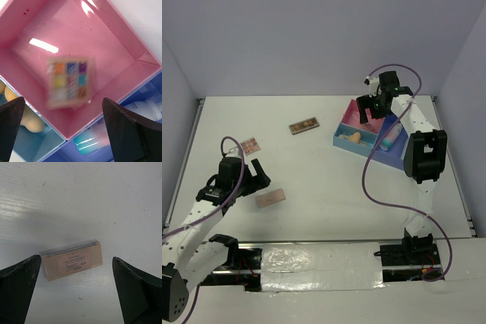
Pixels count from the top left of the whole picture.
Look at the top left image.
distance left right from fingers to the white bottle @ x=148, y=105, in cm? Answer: right by 12.6
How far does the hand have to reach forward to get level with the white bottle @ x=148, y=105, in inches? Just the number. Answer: 1.0
